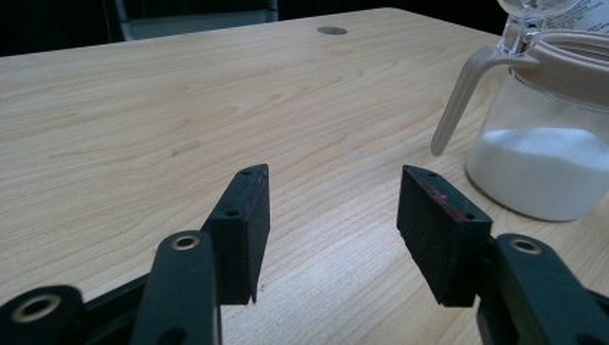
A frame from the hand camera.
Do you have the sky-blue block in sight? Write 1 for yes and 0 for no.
0

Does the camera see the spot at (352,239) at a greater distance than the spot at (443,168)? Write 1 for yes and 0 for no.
0

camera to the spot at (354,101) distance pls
roughly 30.6 cm

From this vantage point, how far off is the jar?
roughly 17.1 cm

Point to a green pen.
green pen not visible

